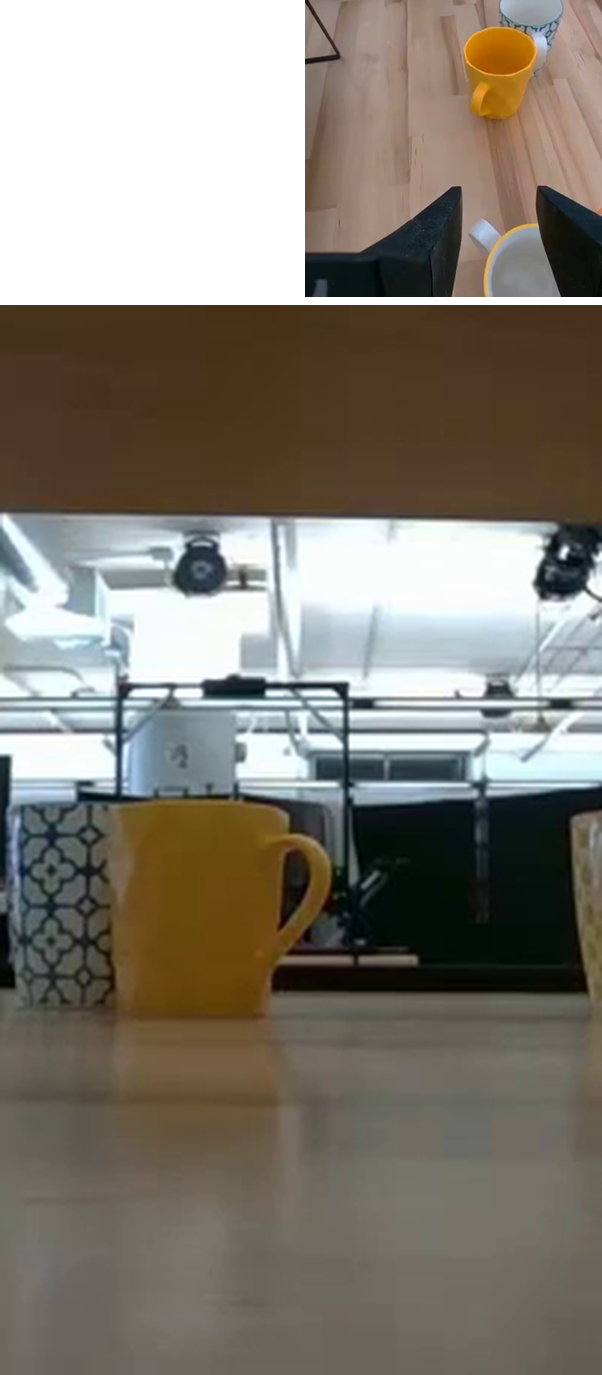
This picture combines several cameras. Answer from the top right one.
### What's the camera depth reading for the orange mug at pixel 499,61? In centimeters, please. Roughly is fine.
38

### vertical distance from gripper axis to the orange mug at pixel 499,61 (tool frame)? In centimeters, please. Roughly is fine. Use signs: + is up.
4

